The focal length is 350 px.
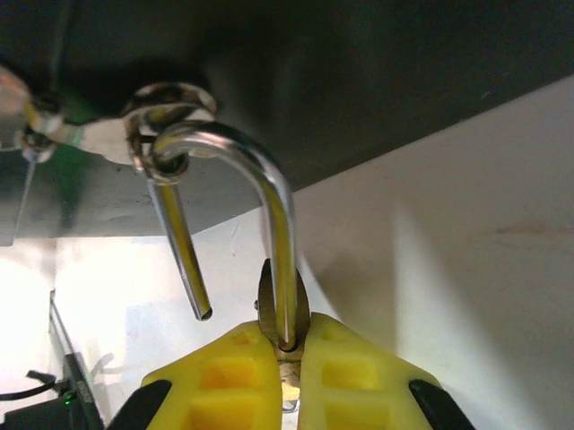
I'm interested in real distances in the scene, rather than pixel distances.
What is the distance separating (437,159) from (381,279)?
3.2cm

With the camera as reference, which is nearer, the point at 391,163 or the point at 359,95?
the point at 359,95

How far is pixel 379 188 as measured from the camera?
90 millimetres

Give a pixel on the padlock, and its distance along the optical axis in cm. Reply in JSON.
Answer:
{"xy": [285, 260], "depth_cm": 6.4}

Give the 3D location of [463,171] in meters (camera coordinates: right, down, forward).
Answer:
(0.037, -0.009, 0.074)

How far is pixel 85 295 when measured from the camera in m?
0.38

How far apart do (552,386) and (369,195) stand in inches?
2.08

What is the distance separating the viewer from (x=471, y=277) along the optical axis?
0.07 metres

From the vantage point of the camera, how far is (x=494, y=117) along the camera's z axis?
0.07 metres

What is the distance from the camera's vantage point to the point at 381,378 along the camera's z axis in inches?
2.57

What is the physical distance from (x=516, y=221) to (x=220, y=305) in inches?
4.62

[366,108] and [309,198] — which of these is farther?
[309,198]

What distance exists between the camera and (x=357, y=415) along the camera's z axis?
5.9cm

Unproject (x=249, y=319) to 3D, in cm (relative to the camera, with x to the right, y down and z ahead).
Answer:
(-1.4, 4.0, 13.4)

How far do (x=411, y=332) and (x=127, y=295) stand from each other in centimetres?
22.8

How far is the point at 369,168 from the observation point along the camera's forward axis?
0.09 metres

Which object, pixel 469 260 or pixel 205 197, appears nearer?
pixel 469 260

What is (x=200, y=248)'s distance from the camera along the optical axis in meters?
0.17
